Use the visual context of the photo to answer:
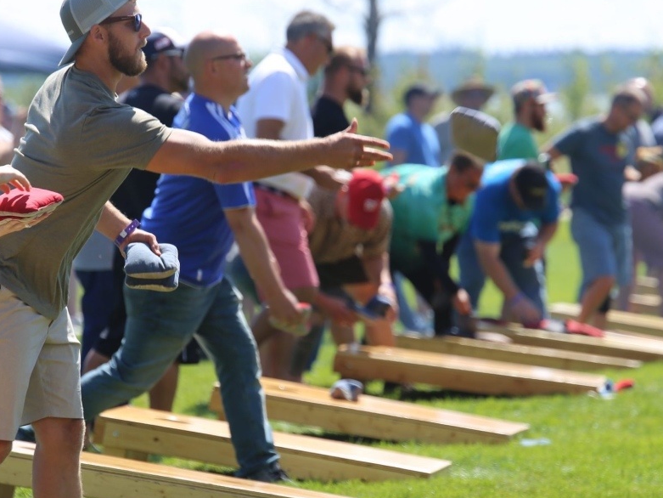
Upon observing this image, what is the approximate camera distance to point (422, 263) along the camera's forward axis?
18241 millimetres

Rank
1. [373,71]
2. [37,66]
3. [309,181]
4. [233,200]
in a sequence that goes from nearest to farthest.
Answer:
[233,200]
[309,181]
[37,66]
[373,71]

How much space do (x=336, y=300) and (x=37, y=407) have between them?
7.74 metres

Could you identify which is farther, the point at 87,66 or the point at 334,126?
the point at 334,126

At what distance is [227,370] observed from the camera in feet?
36.4

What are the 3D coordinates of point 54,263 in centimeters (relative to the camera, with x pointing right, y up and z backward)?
(-88, -4, -780)

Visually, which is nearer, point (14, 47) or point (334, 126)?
point (334, 126)

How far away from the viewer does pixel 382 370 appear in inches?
655

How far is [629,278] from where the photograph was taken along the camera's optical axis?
22837 millimetres

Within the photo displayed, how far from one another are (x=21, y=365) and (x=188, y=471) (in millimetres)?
2733

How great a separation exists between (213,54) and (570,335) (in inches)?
402

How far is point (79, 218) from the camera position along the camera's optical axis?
7.77 metres

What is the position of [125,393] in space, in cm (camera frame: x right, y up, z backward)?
(-91, -64, -1084)

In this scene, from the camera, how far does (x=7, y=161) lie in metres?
16.2

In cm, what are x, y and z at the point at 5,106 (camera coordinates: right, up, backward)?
(-395, 172, -2975)

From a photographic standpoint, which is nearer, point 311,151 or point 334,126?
point 311,151

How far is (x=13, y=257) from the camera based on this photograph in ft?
25.5

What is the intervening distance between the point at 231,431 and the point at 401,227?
23.6 ft

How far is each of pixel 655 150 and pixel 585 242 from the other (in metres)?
4.89

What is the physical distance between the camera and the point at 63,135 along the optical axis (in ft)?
24.7

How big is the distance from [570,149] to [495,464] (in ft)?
33.5

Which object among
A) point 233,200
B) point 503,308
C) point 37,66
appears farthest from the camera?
point 37,66

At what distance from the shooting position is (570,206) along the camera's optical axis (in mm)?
22599
